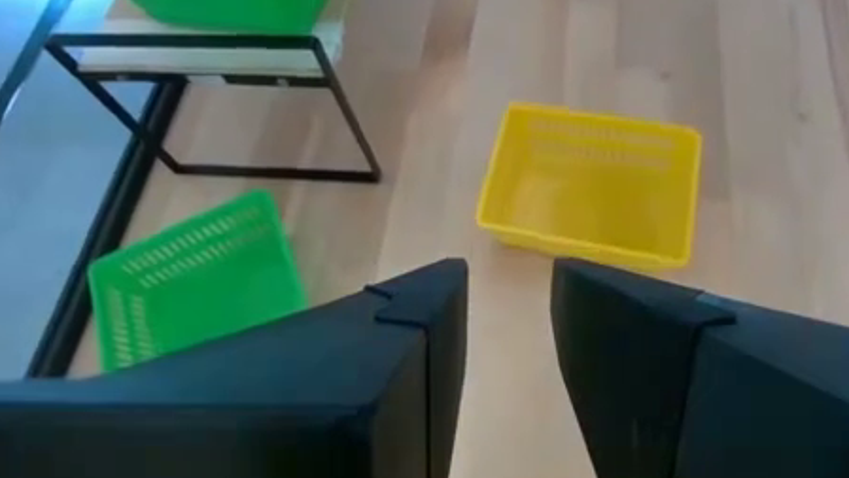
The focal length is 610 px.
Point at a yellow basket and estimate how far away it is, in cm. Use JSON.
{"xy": [592, 174], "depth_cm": 52.7}
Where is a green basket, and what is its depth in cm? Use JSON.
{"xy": [197, 284], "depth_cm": 52.1}
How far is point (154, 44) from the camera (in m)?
0.419
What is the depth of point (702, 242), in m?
0.489
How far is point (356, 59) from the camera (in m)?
0.630
